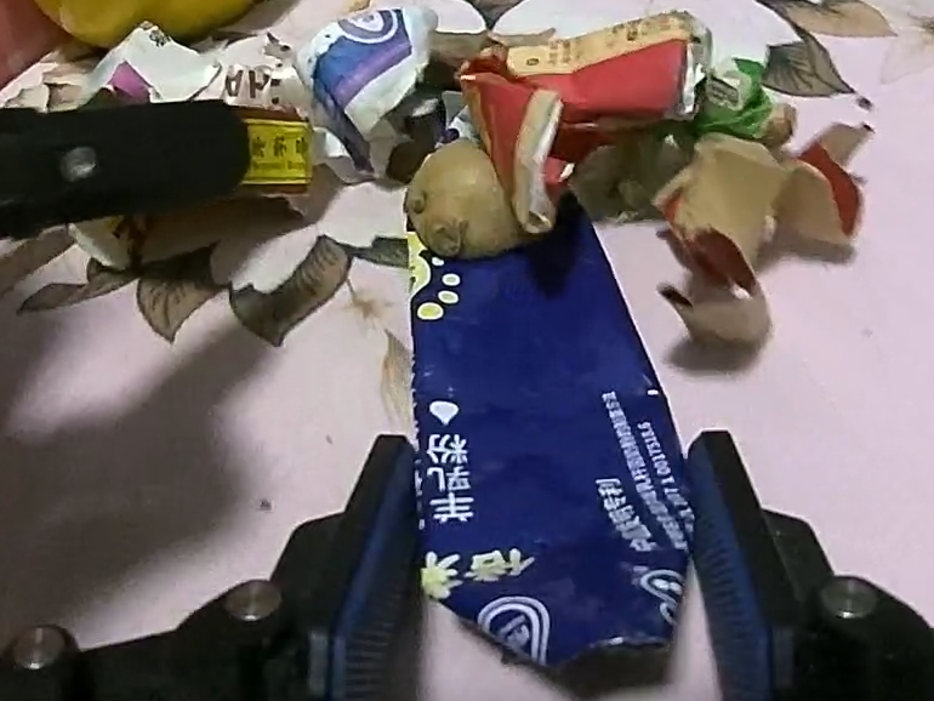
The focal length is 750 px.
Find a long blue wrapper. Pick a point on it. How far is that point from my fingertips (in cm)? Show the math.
Where the fingertips would meet: pixel (550, 480), depth ≈ 12.9 cm
Long blue wrapper: pixel (554, 512), depth ≈ 11.1 cm
Ahead = object depth - fingertip depth = 11.1 - 12.9 = -1.8 cm
Right of the fingertips ≈ 0.1 cm
Down from the fingertips ≈ 0.0 cm
Distance = √(ahead² + right² + down²) = √((-1.8)² + 0.1² + 0.0²) = 1.8 cm
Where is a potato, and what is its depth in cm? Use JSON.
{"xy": [460, 211], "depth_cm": 15.3}
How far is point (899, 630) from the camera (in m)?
0.069
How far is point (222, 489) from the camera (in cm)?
12.7
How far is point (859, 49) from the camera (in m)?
0.197
